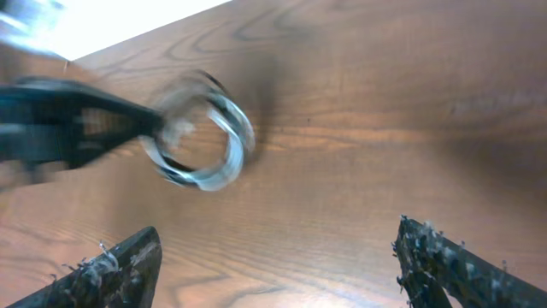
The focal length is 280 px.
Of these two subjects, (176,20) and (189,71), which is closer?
(189,71)

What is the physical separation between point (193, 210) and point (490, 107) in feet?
1.36

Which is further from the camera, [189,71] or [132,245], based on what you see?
[189,71]

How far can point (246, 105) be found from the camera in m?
0.47

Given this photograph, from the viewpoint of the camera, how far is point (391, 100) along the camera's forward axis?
0.35 m

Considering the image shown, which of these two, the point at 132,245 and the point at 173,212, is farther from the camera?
the point at 173,212

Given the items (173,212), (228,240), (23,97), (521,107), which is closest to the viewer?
(23,97)

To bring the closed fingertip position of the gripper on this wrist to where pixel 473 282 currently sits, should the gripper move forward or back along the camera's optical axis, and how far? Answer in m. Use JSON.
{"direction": "back", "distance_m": 0.033}

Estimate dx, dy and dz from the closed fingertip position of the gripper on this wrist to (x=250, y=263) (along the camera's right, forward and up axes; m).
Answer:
(-0.026, 0.272, -0.112)

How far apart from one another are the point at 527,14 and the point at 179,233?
0.54 meters

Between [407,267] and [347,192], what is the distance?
0.828 feet

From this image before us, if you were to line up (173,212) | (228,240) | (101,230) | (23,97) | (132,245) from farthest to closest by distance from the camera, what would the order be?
1. (101,230)
2. (173,212)
3. (228,240)
4. (23,97)
5. (132,245)

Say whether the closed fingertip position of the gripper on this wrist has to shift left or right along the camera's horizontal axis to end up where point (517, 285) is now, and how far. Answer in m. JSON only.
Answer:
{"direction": "right", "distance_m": 0.052}

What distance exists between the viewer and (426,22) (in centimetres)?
36.5

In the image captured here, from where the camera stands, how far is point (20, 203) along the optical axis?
737 mm

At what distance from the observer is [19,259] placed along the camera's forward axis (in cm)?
64.4

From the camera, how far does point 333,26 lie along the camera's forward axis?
43.6 centimetres

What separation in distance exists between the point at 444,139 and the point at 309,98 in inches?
7.19

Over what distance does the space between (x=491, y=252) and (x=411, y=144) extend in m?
0.13

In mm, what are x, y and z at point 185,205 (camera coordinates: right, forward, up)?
(-139, 455, -87)

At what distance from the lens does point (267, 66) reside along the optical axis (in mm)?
475

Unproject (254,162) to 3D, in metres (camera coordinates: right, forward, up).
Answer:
(-0.025, 0.419, -0.015)

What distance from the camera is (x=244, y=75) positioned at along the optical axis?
494 mm

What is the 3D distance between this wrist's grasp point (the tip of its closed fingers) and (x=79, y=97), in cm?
20.2

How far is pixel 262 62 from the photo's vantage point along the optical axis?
48.4 cm

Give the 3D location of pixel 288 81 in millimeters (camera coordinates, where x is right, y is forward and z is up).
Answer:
(28, 442, 113)

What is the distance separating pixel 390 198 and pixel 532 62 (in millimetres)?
206
